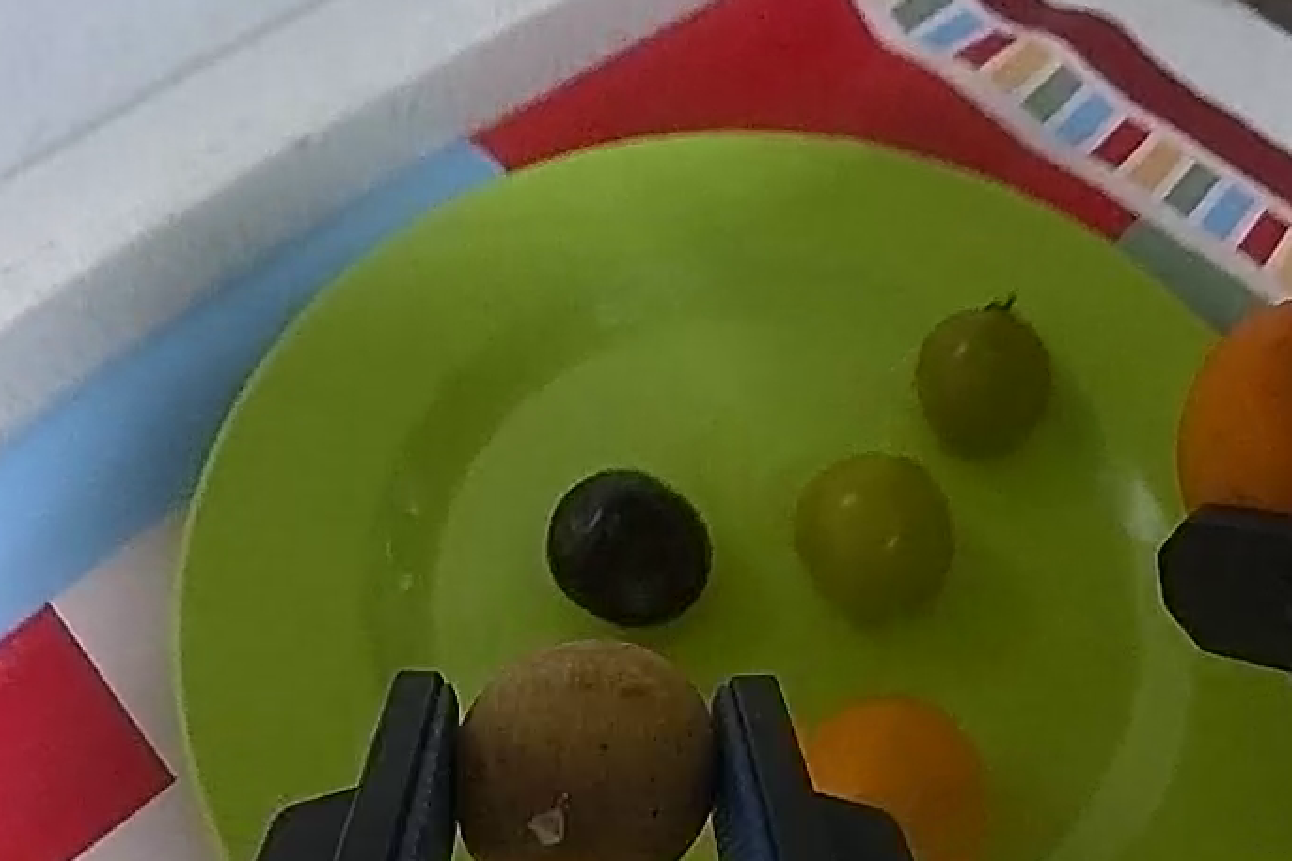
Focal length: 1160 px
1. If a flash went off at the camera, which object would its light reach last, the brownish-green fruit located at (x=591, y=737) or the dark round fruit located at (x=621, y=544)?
the dark round fruit
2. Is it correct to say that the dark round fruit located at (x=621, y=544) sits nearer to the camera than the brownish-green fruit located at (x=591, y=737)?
no
